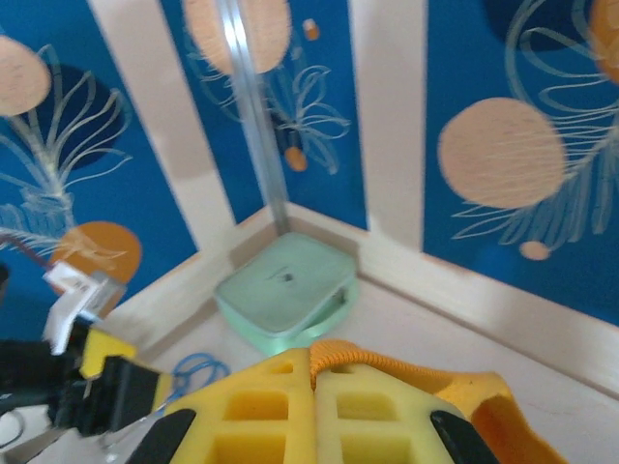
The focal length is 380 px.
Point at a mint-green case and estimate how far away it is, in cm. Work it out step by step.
Pixel: (297, 289)
Edges: (240, 333), (344, 253)
Size in pixels = sqrt((344 - 240)**2 + (333 - 253)**2) = 131 px
Actual size ~ 27.6 cm
Depth = focal length * actual size / size in pixels = 380 * 27.6 / 131 = 80.1 cm
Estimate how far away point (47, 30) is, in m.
0.55
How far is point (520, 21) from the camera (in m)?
0.43
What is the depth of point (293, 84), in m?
0.73
